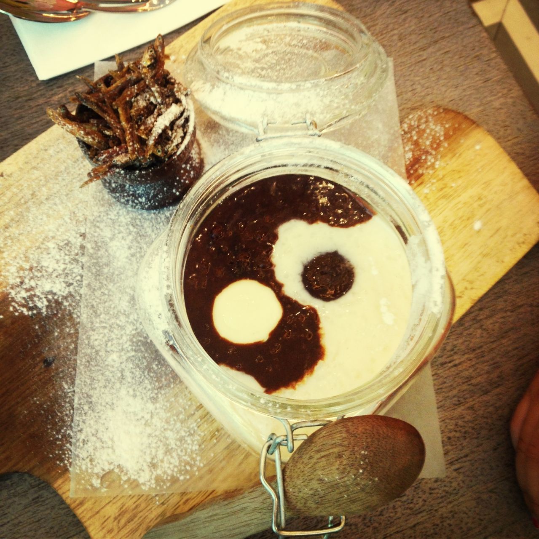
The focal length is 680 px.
The camera's distance to the yin yang dessert located at (298,287) comes out to 0.245 meters.
The depth of the glass jar located at (382,199) is 0.263 meters.
In the real scene, the metal wire clasp located at (289,130) and the glass jar located at (382,199) are separated by 0.052 meters, point to point.
Between the metal wire clasp located at (289,130) and the dessert in jar located at (289,288), the one that lies farther from the camera is the metal wire clasp.
The straight-line distance between the dessert in jar located at (289,288) and the wooden spoon located at (353,466) is 0.068 meters.
Between pixel (430,0) and the yin yang dessert located at (298,287), the distance is 0.166 meters.
In camera coordinates, pixel (246,206) has a depth of 0.254 meters.
The z-distance from the camera to the wooden spoon located at (353,466) is 0.207 meters.
